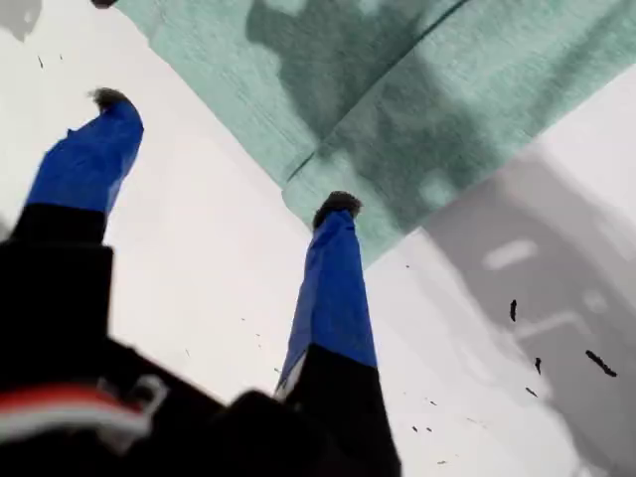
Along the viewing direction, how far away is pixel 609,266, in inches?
That's 7 in.
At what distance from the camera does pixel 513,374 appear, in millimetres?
The depth is 226 mm.
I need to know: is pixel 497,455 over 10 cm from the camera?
yes
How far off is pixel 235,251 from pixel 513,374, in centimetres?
Somewhere around 16 cm.
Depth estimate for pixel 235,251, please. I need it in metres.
That's 0.28 m.
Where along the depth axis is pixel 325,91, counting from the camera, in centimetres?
Its depth is about 20 cm.
